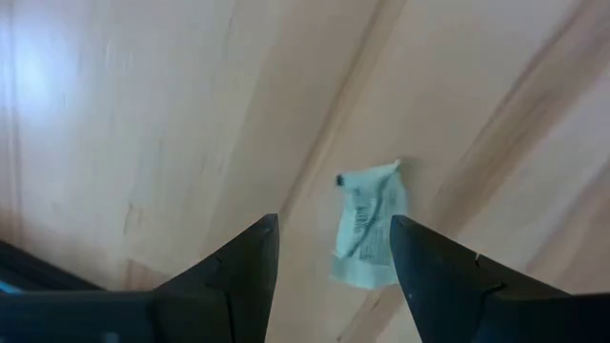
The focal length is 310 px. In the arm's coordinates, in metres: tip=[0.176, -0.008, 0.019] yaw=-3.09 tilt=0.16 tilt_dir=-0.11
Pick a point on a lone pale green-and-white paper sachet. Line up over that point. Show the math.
Lone pale green-and-white paper sachet: pixel (367, 234)
Spot straight below the gripper: (340, 200)
Offset right in the image ~ 0.012 m
Offset up in the image ~ -0.016 m
Image right, in the arm's axes = (cos(yaw), sin(yaw)) = (cos(-3.09), sin(-3.09)) = (-0.999, -0.052)
Image up, in the arm's axes = (-sin(yaw), cos(yaw)) = (0.052, -0.999)
Move = offset right * image right + offset up * image up = 0.012 * (-0.999, -0.052) + (-0.016) * (0.052, -0.999) = (-0.013, 0.015) m
New position = tip + move = (0.176, -0.008) + (-0.013, 0.015) = (0.163, 0.007) m
Distance to move = sqrt((-0.013)**2 + 0.015**2) = 0.01985 m
Lined up to begin with (within 0.02 m)? 0.01985 < 0.02, so yes
